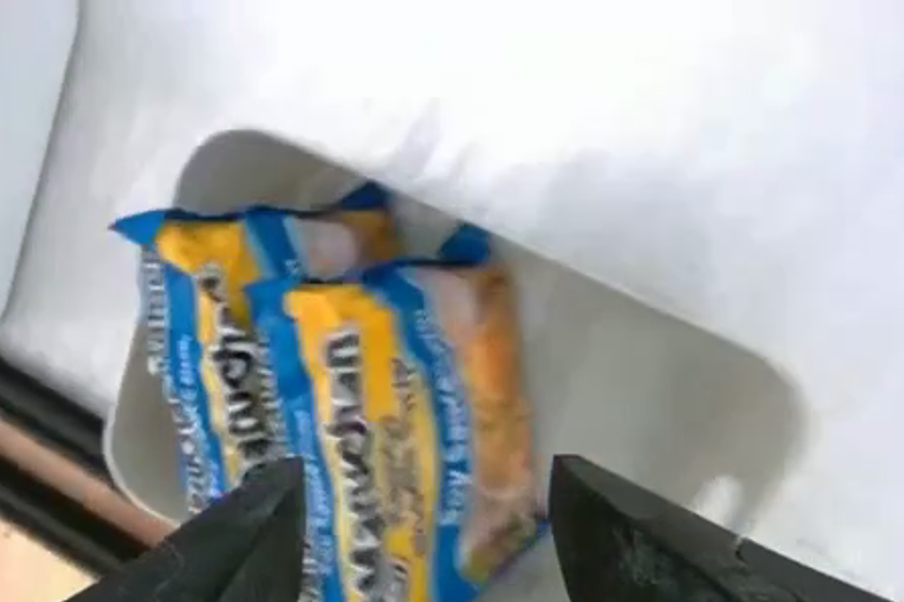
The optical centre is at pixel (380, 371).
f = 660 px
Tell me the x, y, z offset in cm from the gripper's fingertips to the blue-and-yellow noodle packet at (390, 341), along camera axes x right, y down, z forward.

[-0.7, -2.8, 9.0]

